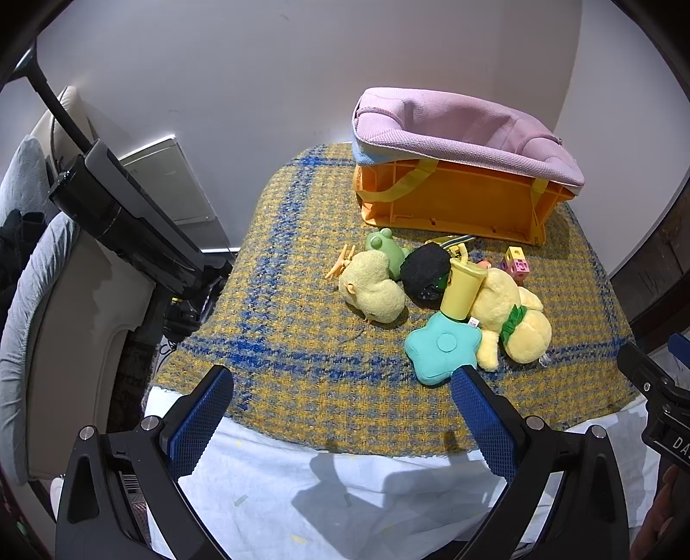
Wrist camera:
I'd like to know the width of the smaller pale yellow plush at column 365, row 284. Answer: Approximately 5.3 centimeters.
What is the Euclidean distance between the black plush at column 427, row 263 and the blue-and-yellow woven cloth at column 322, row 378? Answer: Approximately 16.2 centimeters.
